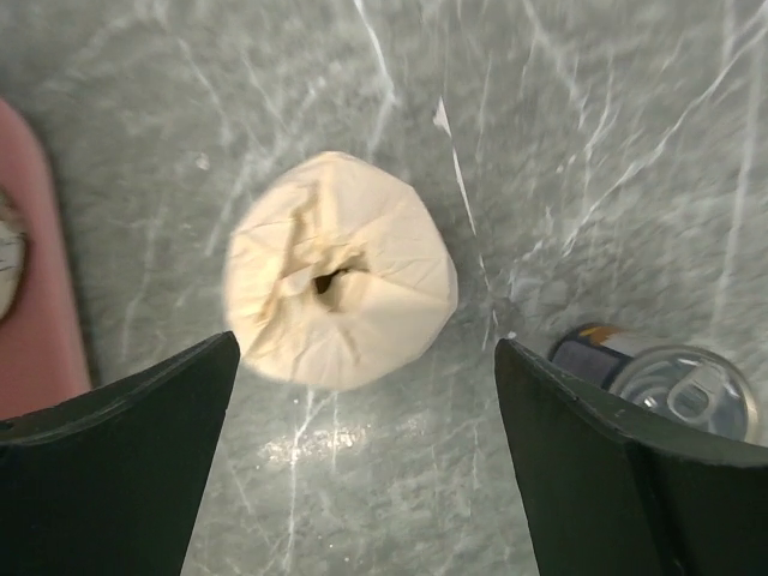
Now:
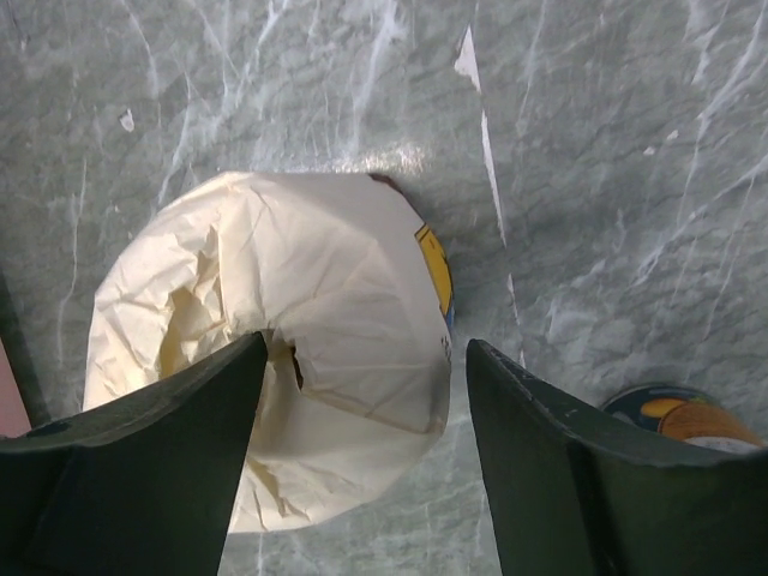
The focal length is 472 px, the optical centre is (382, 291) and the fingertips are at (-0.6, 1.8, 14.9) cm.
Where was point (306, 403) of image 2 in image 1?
[373, 282]
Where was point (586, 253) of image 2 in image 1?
[529, 237]
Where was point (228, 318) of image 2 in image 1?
[323, 231]
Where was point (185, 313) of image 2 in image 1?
[298, 227]
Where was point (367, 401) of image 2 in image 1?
[411, 280]
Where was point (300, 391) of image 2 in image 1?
[372, 278]
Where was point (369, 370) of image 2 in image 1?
[413, 262]
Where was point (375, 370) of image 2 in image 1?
[416, 262]
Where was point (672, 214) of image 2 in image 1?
[579, 208]
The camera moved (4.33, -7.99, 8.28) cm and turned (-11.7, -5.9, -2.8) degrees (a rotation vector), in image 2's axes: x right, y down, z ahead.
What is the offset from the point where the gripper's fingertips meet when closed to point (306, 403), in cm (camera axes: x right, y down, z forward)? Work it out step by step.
Same point in image 1: (373, 282)
Lens distortion: small
Without the rotation = (373, 282) rotated by (11.7, 5.9, 2.8) degrees = (425, 184)
Shift in y = 184 − 403 = -219 px
Pixels from centre = 184 − 291 = -107 px
Depth = (focal length × move down − pixels from centre × move ahead) ÷ shift = (472 × (-7.99) − (-107) × 8.28) ÷ (-219) = (-3771.28 − (-885.96)) ÷ (-219) = -2885.32 ÷ (-219) = 13.2 cm
Right of the camera = (x − centre x) × depth ÷ focal length = (306 − 382) × 13.2 ÷ 472 = -2.1 cm
Down from the camera = (y − centre y) × depth ÷ focal length = (403 − 291) × 13.2 ÷ 472 = 3.1 cm
From the fingertips = (right, down, depth) − fingertips = (-2.1, 3.1, 13.2) − (-0.6, 1.8, 14.9) = (-1.5, 1.3, -1.7) cm
Between the fingers? yes
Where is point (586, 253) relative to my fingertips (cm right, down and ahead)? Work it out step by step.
Same point in image 1: (529, 237)
Lens distortion: small
Without the rotation = (529, 237) rotated by (11.7, 5.9, 2.8) degrees = (598, 141)
Shift in y = 141 − 253 = -112 px
Pixels from centre = 141 − 291 = -150 px
Depth = (focal length × move down − pixels from centre × move ahead) ÷ shift = (472 × (-7.99) − (-150) × 8.28) ÷ (-112) = (-3771.28 − (-1242)) ÷ (-112) = -2529.28 ÷ (-112) = 22.6 cm
Right of the camera = (x − centre x) × depth ÷ focal length = (586 − 382) × 22.6 ÷ 472 = 9.8 cm
Down from the camera = (y − centre y) × depth ÷ focal length = (253 − 291) × 22.6 ÷ 472 = -1.8 cm
From the fingertips = (right, down, depth) − fingertips = (9.8, -1.8, 22.6) − (-0.6, 1.8, 14.9) = (10.4, -3.6, 7.7) cm
Between the fingers? no
